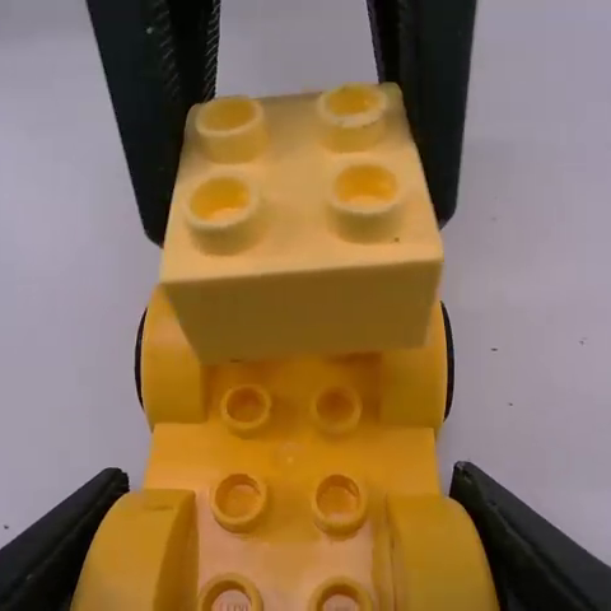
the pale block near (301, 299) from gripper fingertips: 0.050 m
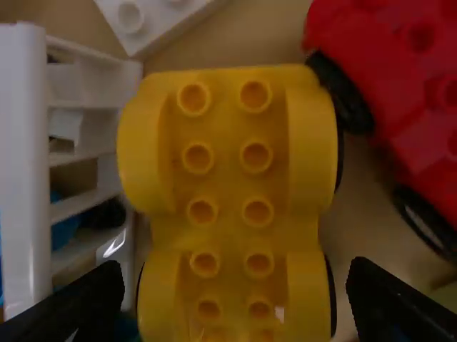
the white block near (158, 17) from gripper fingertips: 0.090 m
